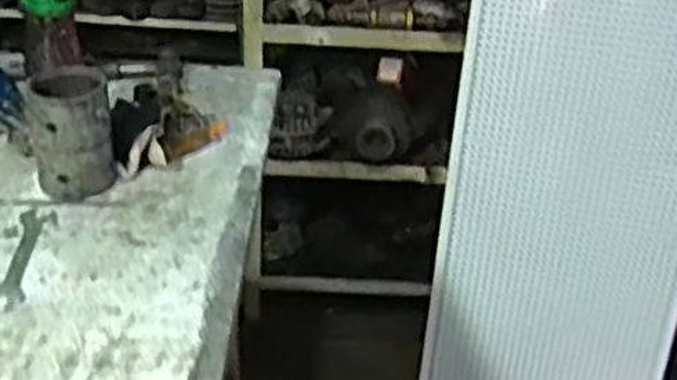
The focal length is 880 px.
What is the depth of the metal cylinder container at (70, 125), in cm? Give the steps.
Endpoints: (62, 68), (76, 201)
Real span ≈ 15.9 cm
Span in pixels = √((76 − 62)² + (201 − 68)²) = 134 px
Distance = focal length × real span / span in pixels = 880 × 15.9 / 134 = 104.4 cm
